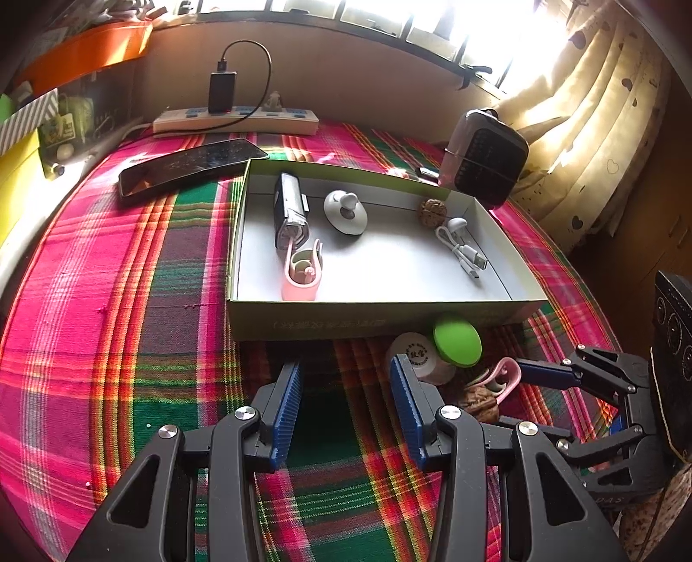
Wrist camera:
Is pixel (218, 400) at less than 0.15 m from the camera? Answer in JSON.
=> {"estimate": true}
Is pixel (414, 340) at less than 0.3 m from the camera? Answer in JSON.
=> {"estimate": true}
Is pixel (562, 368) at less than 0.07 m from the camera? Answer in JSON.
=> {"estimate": false}
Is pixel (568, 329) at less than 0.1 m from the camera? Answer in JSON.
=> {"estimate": false}
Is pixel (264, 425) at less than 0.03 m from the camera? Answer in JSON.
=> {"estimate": false}
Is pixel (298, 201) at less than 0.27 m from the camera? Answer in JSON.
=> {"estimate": true}
